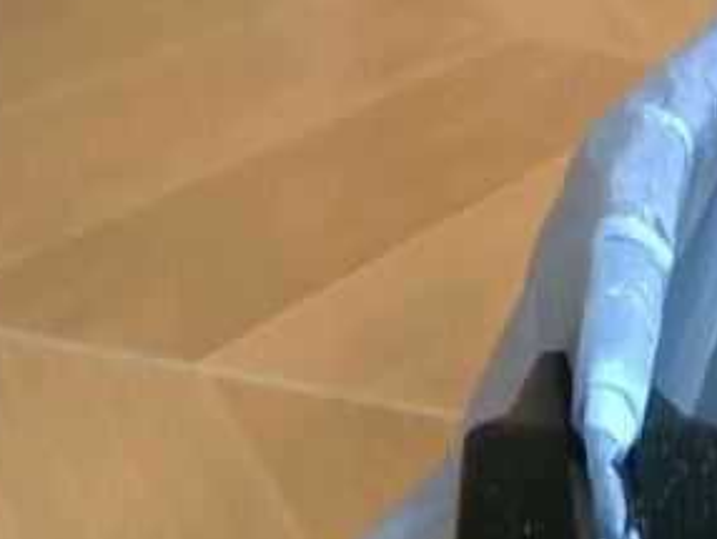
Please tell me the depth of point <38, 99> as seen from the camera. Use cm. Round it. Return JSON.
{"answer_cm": 78}
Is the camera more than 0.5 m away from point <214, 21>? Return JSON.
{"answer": true}
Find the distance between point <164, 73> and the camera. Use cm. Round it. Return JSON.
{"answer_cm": 80}
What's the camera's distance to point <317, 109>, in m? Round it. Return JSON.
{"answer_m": 0.78}
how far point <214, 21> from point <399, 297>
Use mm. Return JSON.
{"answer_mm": 334}
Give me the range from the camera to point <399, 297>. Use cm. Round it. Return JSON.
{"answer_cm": 64}
